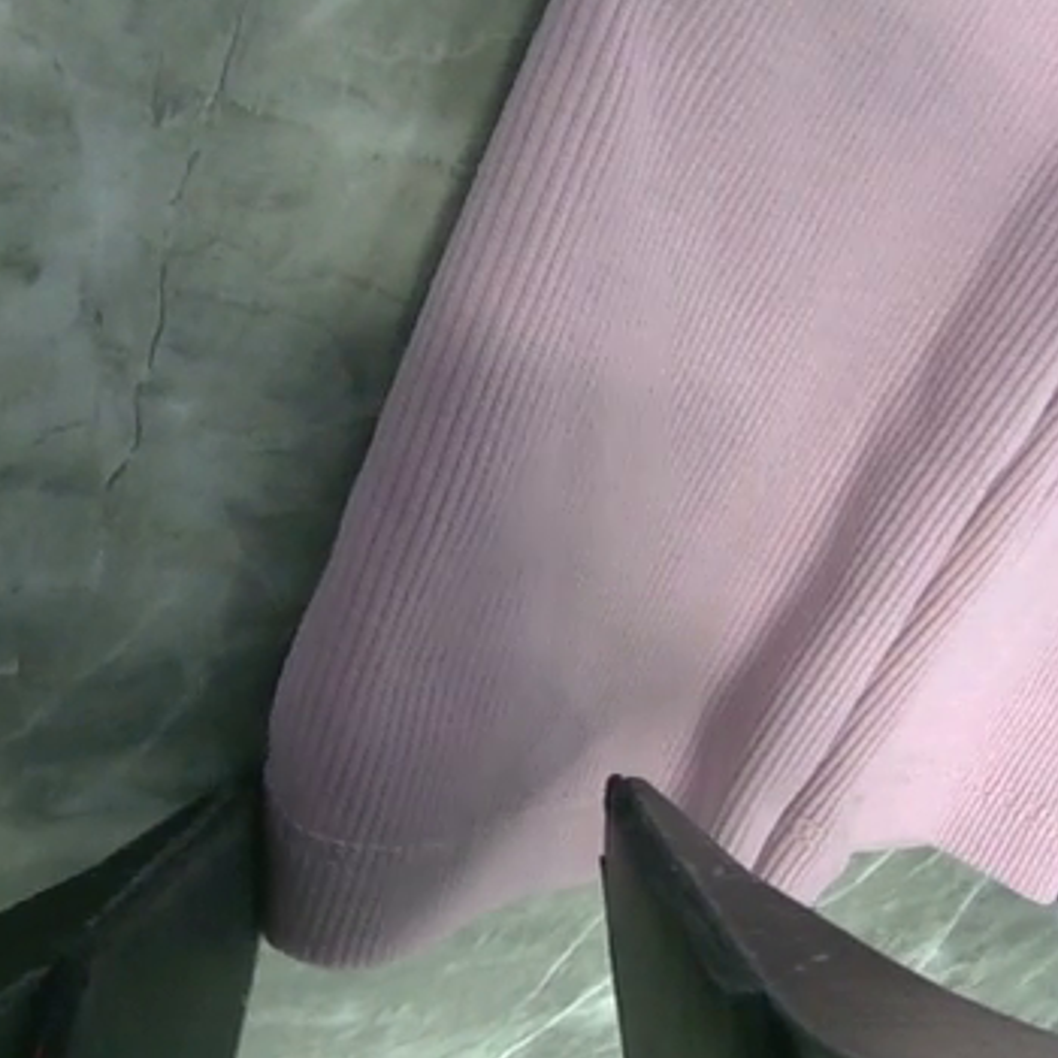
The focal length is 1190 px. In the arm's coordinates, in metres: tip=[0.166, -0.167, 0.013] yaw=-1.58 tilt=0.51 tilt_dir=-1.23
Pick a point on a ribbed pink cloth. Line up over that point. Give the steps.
Ribbed pink cloth: pixel (932, 297)
Spot straight below the gripper: (426, 795)
Error right in the picture ≈ 0.067 m
Error up in the picture ≈ 0.053 m
Picture right, in the arm's axes = (cos(yaw), sin(yaw)) = (cos(-1.58), sin(-1.58)) = (-0.009, -1.000)
Picture up, in the arm's axes = (-sin(yaw), cos(yaw)) = (1.000, -0.009)
Move = error right × picture right + error up × picture up = 0.067 × (-0.009, -1.000) + 0.053 × (1.000, -0.009) = (0.052, -0.067) m
Goal = tip + move = (0.166, -0.167) + (0.052, -0.067) = (0.218, -0.234) m
Length of the move = √(0.052² + (-0.067)²) = 0.085 m
Lined up before moving (within 0.02 m)? 0.085 ≥ 0.02, so no
